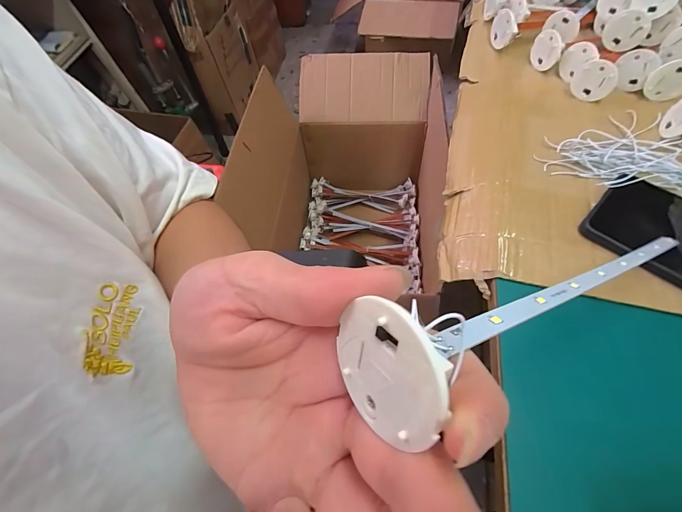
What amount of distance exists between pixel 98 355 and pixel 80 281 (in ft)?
0.133

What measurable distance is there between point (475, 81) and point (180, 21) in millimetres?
1177

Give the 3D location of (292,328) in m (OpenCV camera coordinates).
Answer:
(-0.016, 0.024, 0.109)

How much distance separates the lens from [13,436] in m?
0.149

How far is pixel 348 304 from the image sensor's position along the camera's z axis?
3.57 inches

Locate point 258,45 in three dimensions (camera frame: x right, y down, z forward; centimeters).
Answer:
(-37.8, -96.6, 150.8)

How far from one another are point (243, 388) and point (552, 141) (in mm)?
352

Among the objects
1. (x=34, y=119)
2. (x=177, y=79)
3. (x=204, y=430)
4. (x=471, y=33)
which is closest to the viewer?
(x=204, y=430)

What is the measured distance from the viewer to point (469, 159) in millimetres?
335

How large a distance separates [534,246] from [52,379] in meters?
0.327

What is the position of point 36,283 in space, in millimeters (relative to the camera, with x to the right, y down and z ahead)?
(-145, 13, 156)

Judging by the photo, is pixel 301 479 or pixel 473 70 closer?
pixel 301 479

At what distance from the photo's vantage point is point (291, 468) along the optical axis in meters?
0.108

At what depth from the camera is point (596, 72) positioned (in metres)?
0.328

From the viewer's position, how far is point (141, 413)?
0.200 m

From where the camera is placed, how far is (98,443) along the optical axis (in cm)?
18.5

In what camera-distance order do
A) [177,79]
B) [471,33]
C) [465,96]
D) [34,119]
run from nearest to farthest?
[34,119] → [465,96] → [471,33] → [177,79]

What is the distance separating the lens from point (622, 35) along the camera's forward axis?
13.86 inches

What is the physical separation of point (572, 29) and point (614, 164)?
19.9cm

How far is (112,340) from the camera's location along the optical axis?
0.187m

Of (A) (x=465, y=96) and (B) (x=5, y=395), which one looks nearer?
(B) (x=5, y=395)

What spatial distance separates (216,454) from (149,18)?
4.605ft
